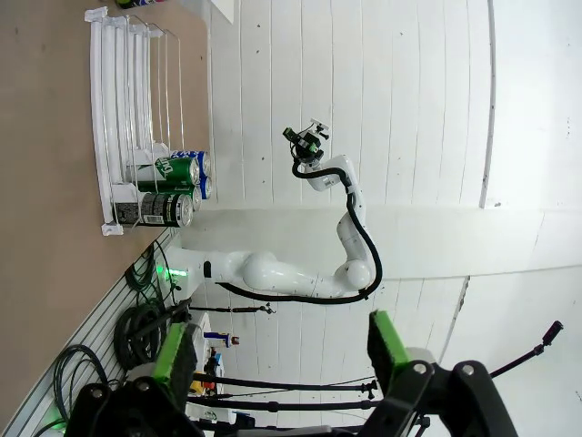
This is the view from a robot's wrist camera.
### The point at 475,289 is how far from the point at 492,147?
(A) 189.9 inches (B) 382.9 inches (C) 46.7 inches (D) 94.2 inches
C

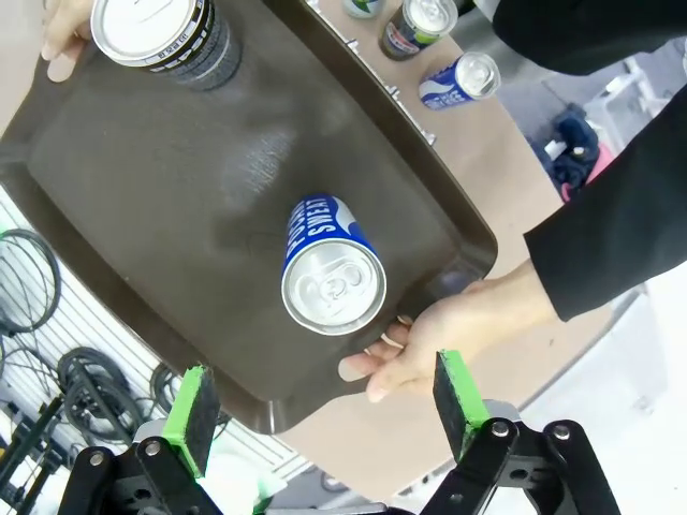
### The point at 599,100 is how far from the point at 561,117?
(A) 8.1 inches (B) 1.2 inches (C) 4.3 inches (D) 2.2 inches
A

